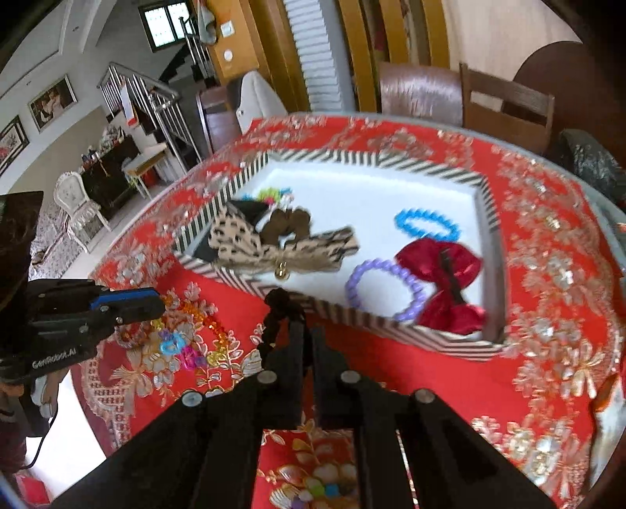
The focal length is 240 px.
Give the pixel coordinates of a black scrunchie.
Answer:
(274,313)

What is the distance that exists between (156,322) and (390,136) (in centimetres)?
49.8

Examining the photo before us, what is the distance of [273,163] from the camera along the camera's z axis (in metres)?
0.365

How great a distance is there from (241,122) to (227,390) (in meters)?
1.096

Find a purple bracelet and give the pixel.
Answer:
(380, 290)

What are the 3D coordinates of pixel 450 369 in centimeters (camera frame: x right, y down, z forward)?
(11.2, 7.7, 14.5)

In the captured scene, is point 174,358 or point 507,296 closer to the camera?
point 507,296

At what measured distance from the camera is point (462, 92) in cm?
52.8

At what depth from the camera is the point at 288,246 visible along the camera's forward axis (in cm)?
22.8

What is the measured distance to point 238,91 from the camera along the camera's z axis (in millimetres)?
820

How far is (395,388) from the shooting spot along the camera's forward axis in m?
0.148

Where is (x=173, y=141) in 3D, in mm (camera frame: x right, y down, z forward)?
(-1266, -1240, 1870)

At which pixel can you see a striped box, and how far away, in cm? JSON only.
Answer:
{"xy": [376, 321], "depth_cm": 15.4}

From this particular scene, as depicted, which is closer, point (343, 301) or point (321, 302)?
point (321, 302)

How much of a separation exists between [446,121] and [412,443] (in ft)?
3.312

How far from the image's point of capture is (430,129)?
395 mm

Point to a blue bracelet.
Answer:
(427, 227)

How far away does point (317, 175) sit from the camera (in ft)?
1.096

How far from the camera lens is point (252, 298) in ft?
0.738

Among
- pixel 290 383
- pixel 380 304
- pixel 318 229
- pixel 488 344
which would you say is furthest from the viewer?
pixel 318 229

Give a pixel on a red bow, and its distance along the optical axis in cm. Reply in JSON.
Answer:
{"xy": [442, 266], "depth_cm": 17.9}

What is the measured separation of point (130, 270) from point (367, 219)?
35.1 centimetres
